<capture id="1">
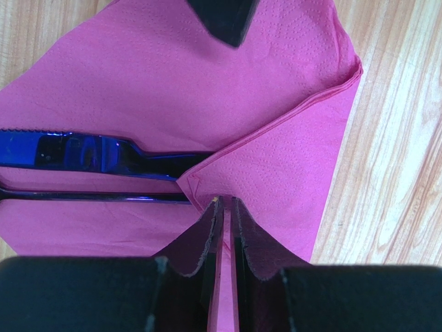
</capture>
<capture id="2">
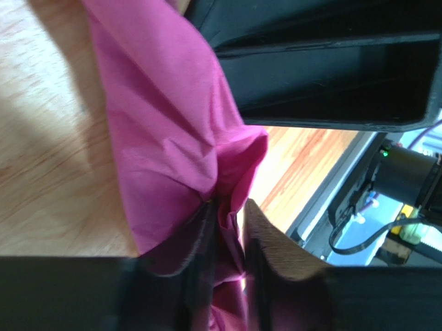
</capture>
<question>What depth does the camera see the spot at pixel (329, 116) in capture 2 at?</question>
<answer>~0.079 metres.</answer>
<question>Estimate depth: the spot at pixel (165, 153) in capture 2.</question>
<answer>~0.098 metres.</answer>
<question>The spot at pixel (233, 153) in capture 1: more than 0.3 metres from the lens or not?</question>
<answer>No.</answer>
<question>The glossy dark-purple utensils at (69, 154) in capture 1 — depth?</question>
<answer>~0.146 metres.</answer>
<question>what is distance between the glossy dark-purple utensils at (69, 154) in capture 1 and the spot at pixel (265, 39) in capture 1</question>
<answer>~0.109 metres.</answer>
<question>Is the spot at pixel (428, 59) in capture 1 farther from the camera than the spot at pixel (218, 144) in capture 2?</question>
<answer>Yes.</answer>
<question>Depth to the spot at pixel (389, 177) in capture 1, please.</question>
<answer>~0.163 metres.</answer>
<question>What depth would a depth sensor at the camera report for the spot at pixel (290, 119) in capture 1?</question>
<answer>~0.148 metres.</answer>
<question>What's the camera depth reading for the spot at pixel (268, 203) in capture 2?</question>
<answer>~0.213 metres.</answer>
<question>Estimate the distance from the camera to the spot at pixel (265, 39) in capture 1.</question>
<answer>~0.141 metres.</answer>
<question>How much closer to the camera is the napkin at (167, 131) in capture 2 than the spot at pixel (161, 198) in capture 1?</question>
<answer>0.059 metres.</answer>
